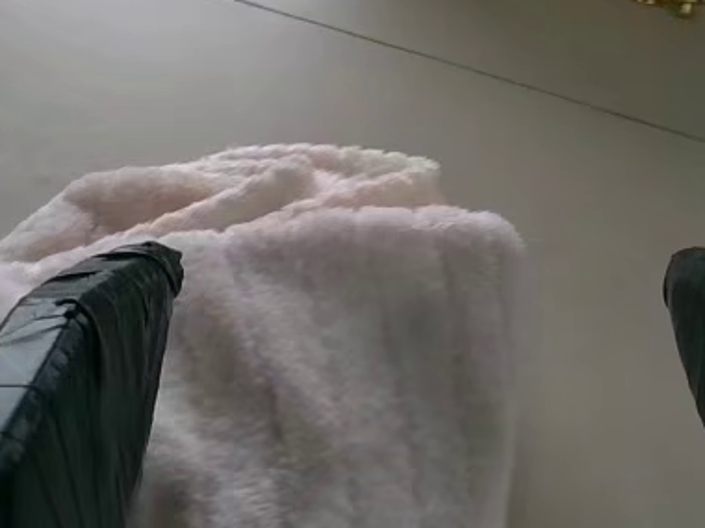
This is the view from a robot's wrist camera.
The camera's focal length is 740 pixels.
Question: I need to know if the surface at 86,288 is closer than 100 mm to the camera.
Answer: yep

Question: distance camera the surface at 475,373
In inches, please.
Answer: 5.0

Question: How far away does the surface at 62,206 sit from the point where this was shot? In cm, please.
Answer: 15.9

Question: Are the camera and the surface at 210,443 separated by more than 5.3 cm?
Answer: yep

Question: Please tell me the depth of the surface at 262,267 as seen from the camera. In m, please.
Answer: 0.131

